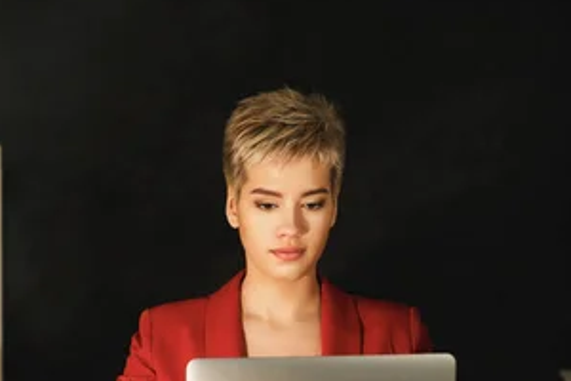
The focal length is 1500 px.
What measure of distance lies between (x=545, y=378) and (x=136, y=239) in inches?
45.7

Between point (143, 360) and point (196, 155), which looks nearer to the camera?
point (143, 360)

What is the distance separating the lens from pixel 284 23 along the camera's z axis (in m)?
3.86

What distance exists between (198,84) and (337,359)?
1.89 meters

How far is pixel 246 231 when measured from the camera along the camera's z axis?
2.66m

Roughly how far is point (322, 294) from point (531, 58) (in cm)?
155

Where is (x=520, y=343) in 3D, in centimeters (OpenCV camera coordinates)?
(62, 41, 400)

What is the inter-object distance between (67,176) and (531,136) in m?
1.24

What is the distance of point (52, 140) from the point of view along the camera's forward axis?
3686 millimetres

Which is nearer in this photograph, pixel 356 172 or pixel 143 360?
pixel 143 360

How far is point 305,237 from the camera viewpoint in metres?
2.62

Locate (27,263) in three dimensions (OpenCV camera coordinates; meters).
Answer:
(-0.64, 0.18, 3.66)

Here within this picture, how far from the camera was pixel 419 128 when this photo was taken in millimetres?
3932

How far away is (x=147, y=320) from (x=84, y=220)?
102 cm

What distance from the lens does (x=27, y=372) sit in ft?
12.0

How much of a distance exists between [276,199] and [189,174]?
118cm

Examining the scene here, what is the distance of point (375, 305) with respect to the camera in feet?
8.98

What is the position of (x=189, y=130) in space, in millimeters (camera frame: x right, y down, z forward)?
(-242, -151, 3775)

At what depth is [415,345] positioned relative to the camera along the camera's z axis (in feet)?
8.89

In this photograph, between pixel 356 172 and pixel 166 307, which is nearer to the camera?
pixel 166 307

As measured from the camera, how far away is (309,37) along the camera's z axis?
152 inches
